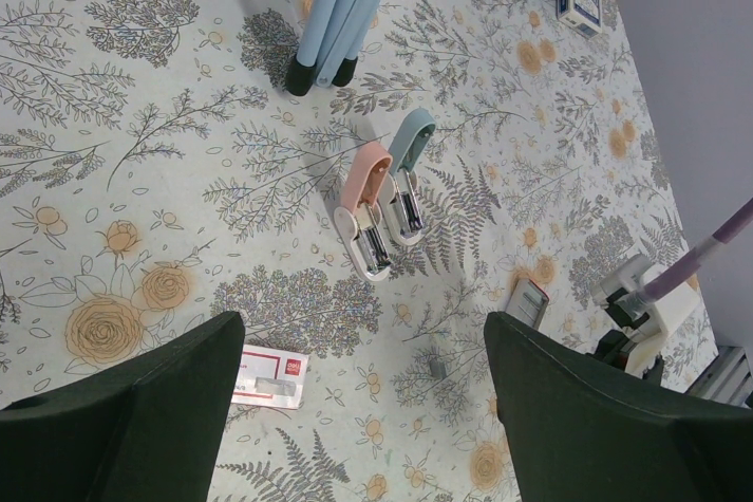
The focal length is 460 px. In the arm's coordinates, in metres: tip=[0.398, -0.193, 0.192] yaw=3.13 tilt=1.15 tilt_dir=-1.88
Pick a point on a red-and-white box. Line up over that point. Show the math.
Red-and-white box: at (273, 369)
Spot straight below the gripper: (223, 329)
Error right in the image ≈ 0.029 m
Error up in the image ≈ -0.025 m
Image right, in the arm's axes = (cos(yaw), sin(yaw)) = (cos(3.13), sin(3.13)) = (-1.000, 0.012)
Image up, in the arm's axes = (-sin(yaw), cos(yaw)) = (-0.012, -1.000)
Move = error right · image right + error up · image up = 0.029 · (-1.000, 0.012) + (-0.025) · (-0.012, -1.000) = (-0.029, 0.025) m
Target = tip + move = (0.398, -0.193) + (-0.029, 0.025) = (0.369, -0.168) m
Distance to move = √((-0.029)² + 0.025²) = 0.038 m
Lined up already (within 0.02 m)? 0.038 ≥ 0.02, so no
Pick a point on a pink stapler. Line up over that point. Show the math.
Pink stapler: at (356, 216)
Spot straight below the gripper: (223, 329)
Error right in the image ≈ 0.085 m
Error up in the image ≈ 0.084 m
Image right, in the arm's axes = (cos(yaw), sin(yaw)) = (cos(3.13), sin(3.13)) = (-1.000, 0.012)
Image up, in the arm's axes = (-sin(yaw), cos(yaw)) = (-0.012, -1.000)
Move = error right · image right + error up · image up = 0.085 · (-1.000, 0.012) + 0.084 · (-0.012, -1.000) = (-0.086, -0.083) m
Target = tip + move = (0.398, -0.193) + (-0.086, -0.083) = (0.312, -0.276) m
Distance to move = √((-0.086)² + (-0.083)²) = 0.120 m
Lined up already (within 0.02 m)? 0.120 ≥ 0.02, so no
